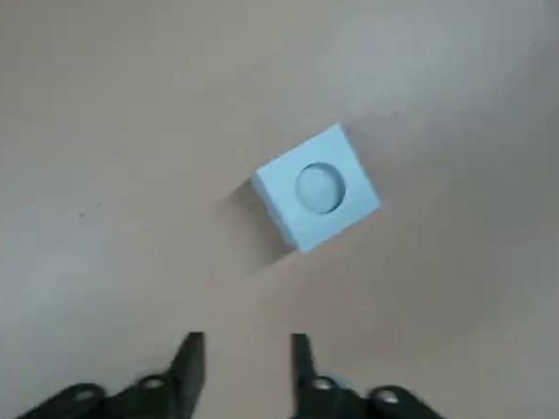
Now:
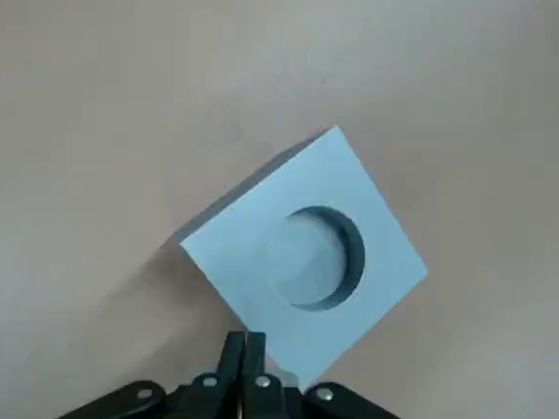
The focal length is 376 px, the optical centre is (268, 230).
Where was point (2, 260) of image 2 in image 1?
[165, 179]
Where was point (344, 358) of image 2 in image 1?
[342, 266]
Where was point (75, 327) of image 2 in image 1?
[195, 219]
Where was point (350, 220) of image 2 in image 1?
[340, 171]
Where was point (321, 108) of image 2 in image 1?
[344, 113]
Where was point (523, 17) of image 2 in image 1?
[493, 62]
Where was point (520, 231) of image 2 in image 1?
[477, 206]
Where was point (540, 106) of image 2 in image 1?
[501, 122]
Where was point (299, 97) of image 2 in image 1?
[331, 106]
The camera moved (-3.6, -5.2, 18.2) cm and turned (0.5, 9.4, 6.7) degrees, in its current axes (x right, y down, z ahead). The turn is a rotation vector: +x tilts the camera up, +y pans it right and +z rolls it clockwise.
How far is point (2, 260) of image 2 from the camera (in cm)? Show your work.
In image 1: (165, 179)
Lens distortion: small
With the camera's turn undone = (165, 179) rotated by (-0.5, -9.4, -6.7) degrees = (90, 196)
Disparity in x = 90 - 2 = 88 px
Pixels from centre = 90 - 268 = -178 px
Depth = (focal length * move right - pixels from centre * move ahead) / disparity = (376 * (-3.6) - (-178) * 18.2) / 88 = (-1353.6 - (-3239.6)) / 88 = 1886 / 88 = 21.4 cm
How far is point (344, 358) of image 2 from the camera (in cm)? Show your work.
In image 1: (342, 266)
Lens distortion: small
With the camera's turn undone = (342, 266) rotated by (-0.5, -9.4, -6.7) degrees = (283, 263)
Disparity in y = 263 - 358 = -95 px
Pixels from centre = 263 - 230 = 33 px
Depth = (focal length * move down - pixels from centre * move ahead) / disparity = (376 * (-5.2) - 33 * 18.2) / (-95) = (-1955.2 - 600.6) / (-95) = -2555.8 / (-95) = 26.9 cm
